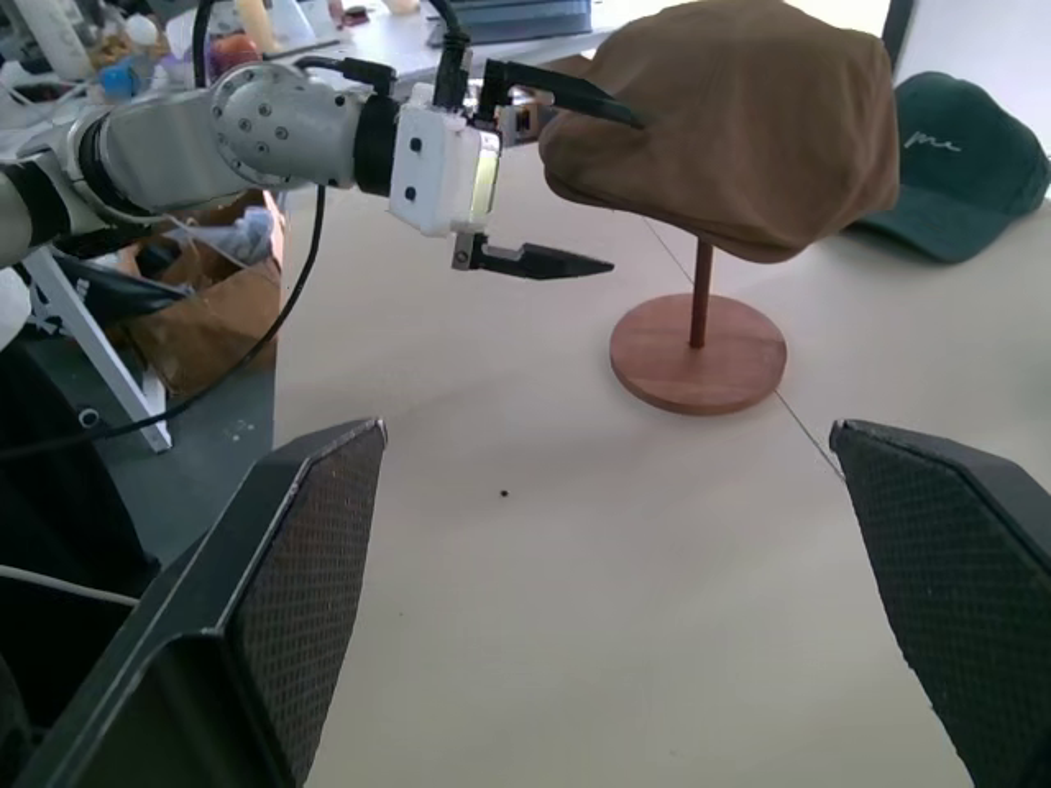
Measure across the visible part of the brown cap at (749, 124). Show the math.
Actual size ≈ 20.2 cm
Edge pixels: (587, 70), (896, 174)
Size in the image = √((896 − 587)² + (174 − 70)²) = 326 px
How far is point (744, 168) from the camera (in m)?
0.356
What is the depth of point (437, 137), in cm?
29.4
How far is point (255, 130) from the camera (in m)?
0.338
